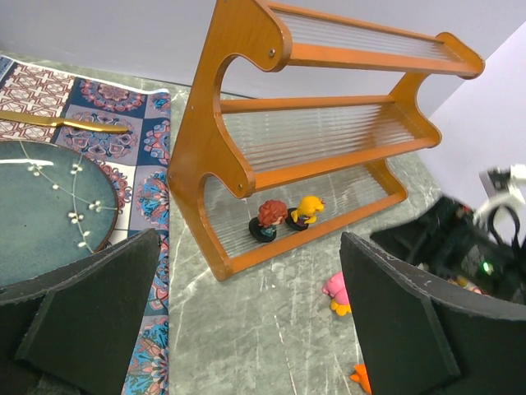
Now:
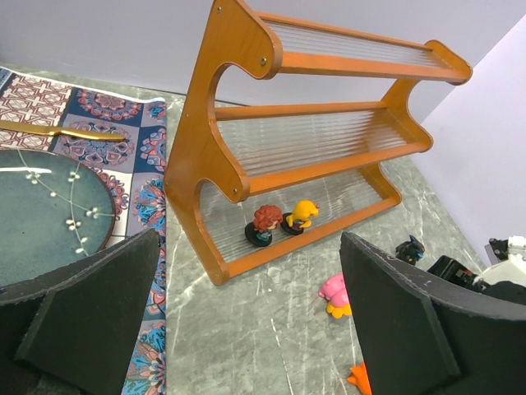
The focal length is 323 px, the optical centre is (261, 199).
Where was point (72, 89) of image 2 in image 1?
[75, 79]
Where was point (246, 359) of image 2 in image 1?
[249, 355]
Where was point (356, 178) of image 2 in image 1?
[362, 173]
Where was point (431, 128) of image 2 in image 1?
[439, 123]
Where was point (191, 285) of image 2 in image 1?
[194, 281]
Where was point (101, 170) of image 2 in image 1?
[104, 163]
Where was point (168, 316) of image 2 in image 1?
[170, 311]
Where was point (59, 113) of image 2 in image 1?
[62, 104]
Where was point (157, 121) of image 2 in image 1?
[161, 113]
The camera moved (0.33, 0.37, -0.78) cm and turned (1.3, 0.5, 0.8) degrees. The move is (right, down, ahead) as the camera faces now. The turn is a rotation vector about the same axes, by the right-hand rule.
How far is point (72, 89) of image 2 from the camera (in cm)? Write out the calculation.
In image 1: (75, 79)
Lens distortion: small
Without the rotation = (75, 79) rotated by (-1.3, -0.5, -0.8) degrees = (71, 89)
Disparity in x = 71 - 72 = -1 px, too small to triangulate
Estimated depth ≈ 57.4 cm
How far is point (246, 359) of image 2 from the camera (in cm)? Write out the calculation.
In image 1: (249, 355)
Lens distortion: small
Without the rotation = (249, 355) rotated by (-1.3, -0.5, -0.8) degrees = (248, 364)
Disparity in y = 364 - 359 = 5 px, too small to triangulate
Estimated depth ≈ 40.5 cm
